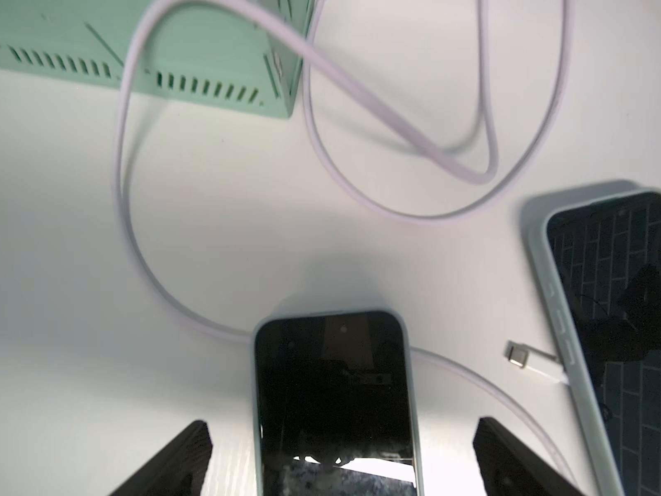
Determine whether the gripper is lined up with the phone at (336, 429) to a tolerance of 1.1 centimetres. Reply YES or NO. NO
